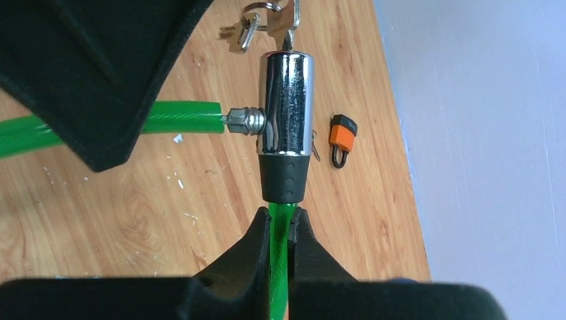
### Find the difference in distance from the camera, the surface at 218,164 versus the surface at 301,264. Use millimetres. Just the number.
273

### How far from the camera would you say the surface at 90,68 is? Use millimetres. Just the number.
99

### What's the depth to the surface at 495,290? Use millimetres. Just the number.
674

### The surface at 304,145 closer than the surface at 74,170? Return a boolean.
True

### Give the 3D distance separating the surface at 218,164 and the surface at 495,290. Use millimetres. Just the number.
634

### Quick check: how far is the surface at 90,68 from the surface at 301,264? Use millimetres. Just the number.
77

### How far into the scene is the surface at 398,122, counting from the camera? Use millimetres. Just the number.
687

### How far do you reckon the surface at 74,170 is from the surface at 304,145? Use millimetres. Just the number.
207

